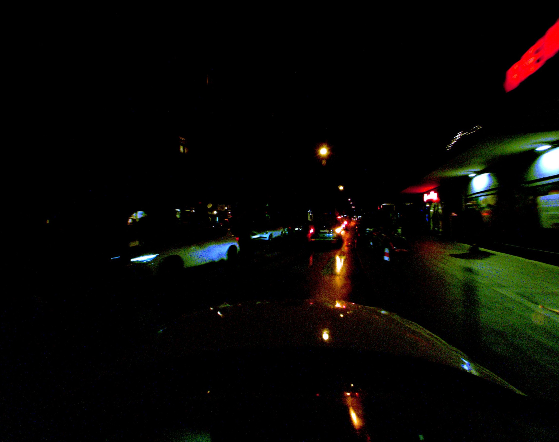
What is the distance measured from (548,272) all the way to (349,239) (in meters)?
9.39

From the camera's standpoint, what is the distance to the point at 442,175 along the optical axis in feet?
35.9

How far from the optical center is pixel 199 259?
676 centimetres

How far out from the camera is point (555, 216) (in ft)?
18.9

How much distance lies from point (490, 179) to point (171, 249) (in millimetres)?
12263

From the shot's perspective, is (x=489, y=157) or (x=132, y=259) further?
(x=489, y=157)

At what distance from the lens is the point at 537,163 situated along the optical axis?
629 cm

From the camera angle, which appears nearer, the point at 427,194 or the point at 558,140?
the point at 558,140

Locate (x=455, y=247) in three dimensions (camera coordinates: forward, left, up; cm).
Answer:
(930, -766, -120)

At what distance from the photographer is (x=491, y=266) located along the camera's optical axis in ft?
18.8

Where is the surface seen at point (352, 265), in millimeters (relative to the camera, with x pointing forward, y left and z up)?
(6861, -2265, -1487)

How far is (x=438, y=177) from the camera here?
11537 mm

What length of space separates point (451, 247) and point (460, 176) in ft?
13.6

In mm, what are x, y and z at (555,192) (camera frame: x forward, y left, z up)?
(5745, -7477, 743)

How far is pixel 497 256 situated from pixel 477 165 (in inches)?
162

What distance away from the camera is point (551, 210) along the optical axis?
587 centimetres

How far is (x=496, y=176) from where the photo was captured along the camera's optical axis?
26.9 feet

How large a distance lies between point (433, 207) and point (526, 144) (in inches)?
454

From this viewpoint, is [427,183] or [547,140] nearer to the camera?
[547,140]

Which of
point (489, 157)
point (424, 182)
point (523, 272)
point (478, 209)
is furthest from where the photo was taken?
point (424, 182)

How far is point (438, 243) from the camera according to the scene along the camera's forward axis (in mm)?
10563

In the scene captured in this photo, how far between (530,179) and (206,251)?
1063cm

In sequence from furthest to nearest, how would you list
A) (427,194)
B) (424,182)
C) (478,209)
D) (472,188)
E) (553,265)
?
(427,194) > (424,182) > (472,188) > (478,209) > (553,265)
